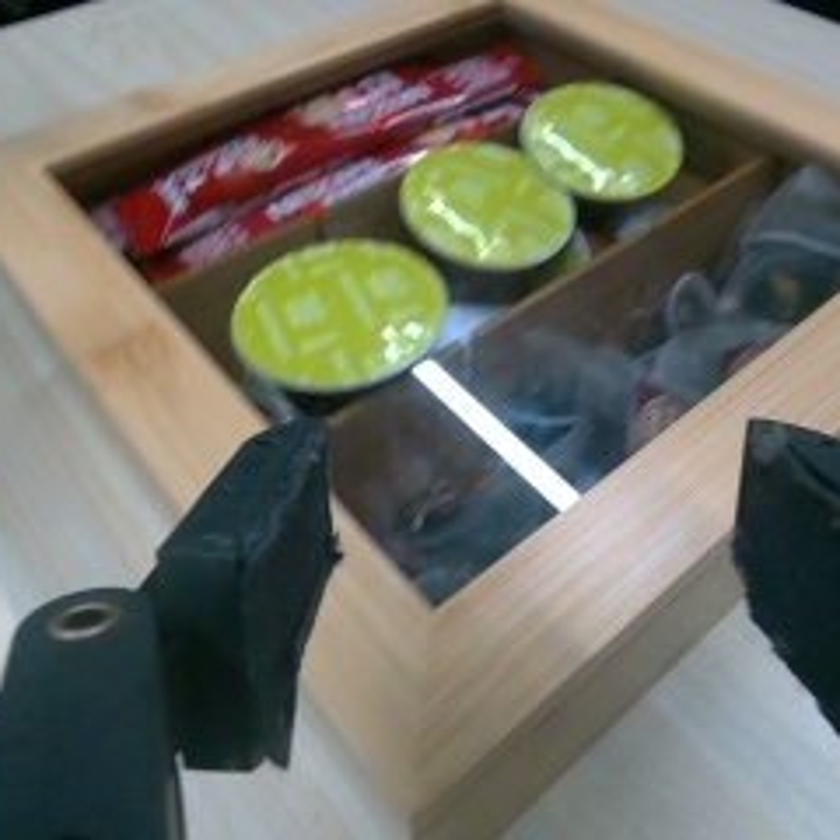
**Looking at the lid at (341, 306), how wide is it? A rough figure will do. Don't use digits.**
five centimetres

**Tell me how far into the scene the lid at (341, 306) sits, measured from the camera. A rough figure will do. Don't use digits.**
nineteen centimetres

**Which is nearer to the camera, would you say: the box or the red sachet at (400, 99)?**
the box

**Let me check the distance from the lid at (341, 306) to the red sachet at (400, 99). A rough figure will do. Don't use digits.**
ten centimetres

